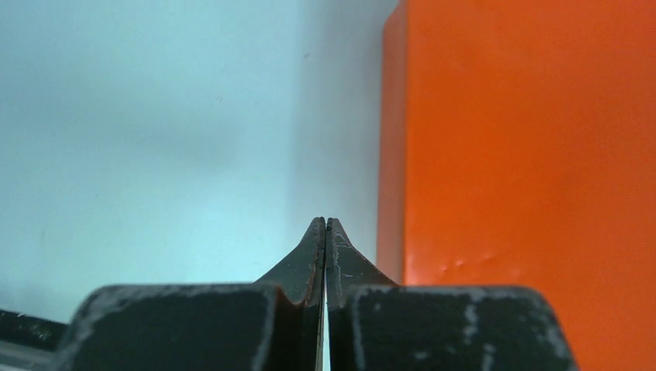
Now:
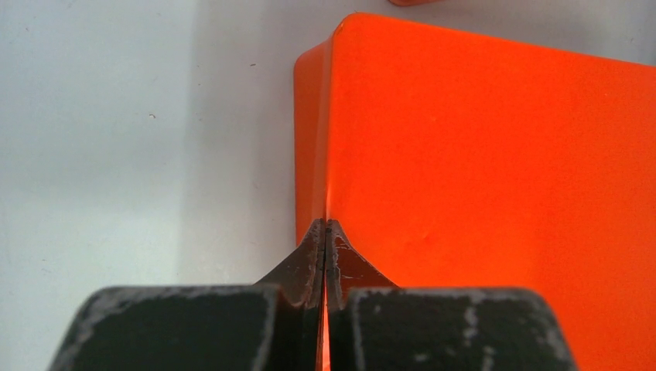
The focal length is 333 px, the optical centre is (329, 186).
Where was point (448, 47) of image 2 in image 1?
[503, 27]
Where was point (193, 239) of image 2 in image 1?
[242, 207]
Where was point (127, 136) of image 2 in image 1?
[199, 117]
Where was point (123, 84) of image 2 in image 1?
[200, 76]
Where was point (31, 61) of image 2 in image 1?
[144, 60]
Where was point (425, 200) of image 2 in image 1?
[460, 197]
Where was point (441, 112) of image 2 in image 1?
[488, 101]
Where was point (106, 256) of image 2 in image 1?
[177, 210]
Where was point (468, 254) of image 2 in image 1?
[514, 269]
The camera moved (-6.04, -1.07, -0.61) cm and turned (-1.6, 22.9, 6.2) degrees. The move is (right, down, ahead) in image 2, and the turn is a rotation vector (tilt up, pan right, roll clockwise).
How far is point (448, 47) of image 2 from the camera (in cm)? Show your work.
In image 1: (503, 27)
Lens distortion: small
Corrected for the turn = (503, 27) rotated by (1.6, -22.9, -6.2) degrees = (341, 23)
Shift in x = 341 - 448 = -107 px
Pixels from centre = 341 - 329 = 12 px
Depth = (focal length * move right - pixels from centre * move ahead) / shift = (333 * (-6.04) - 12 * (-0.61)) / (-107) = (-2011.32 - (-7.32)) / (-107) = -2004 / (-107) = 18.7 cm
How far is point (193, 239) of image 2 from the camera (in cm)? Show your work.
In image 1: (242, 207)
Lens distortion: small
Corrected for the turn = (242, 207) rotated by (1.6, -22.9, -6.2) degrees = (77, 221)
Shift in x = 77 - 193 = -116 px
Pixels from centre = 77 - 329 = -252 px
Depth = (focal length * move right - pixels from centre * move ahead) / shift = (333 * (-6.04) - (-252) * (-0.61)) / (-116) = (-2011.32 - 153.72) / (-116) = -2165.04 / (-116) = 18.7 cm
